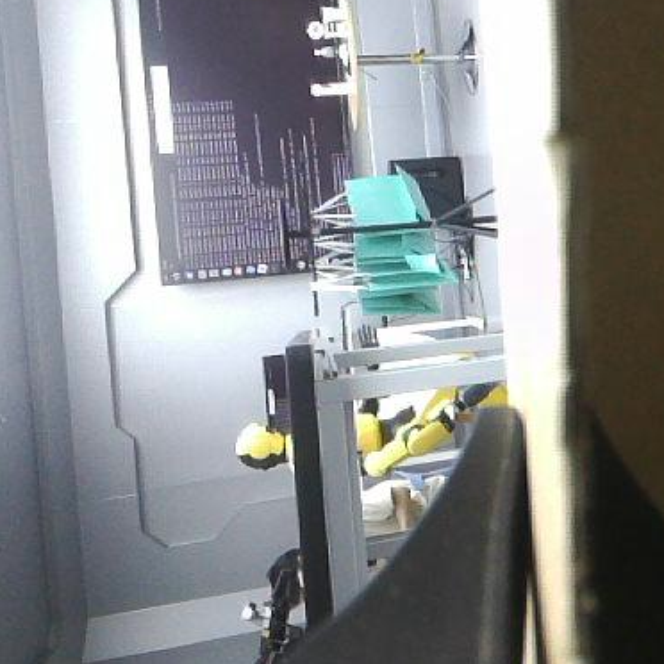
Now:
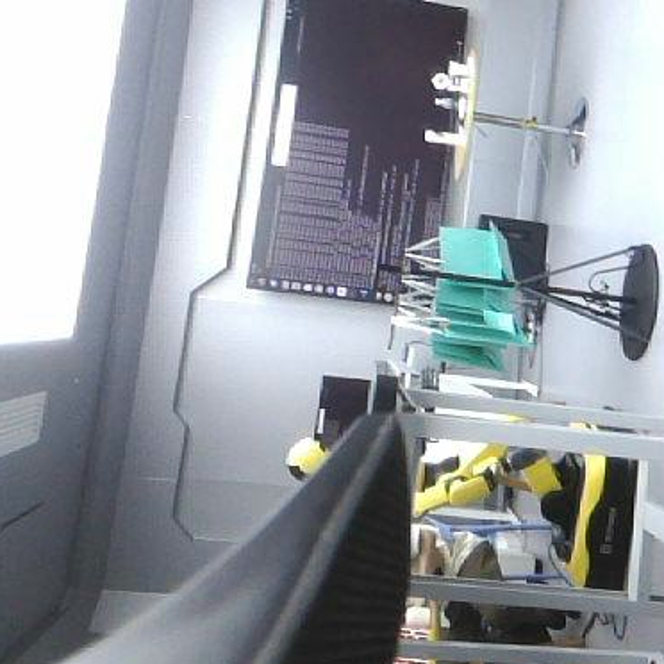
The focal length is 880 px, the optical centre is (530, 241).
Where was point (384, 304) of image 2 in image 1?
[308, 272]
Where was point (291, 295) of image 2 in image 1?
[211, 283]
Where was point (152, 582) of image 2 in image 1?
[136, 600]
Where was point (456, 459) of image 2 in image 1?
[410, 410]
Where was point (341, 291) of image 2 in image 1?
[263, 269]
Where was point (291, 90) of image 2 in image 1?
[161, 71]
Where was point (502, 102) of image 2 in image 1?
[387, 40]
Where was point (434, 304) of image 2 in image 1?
[355, 261]
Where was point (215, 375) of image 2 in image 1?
[150, 382]
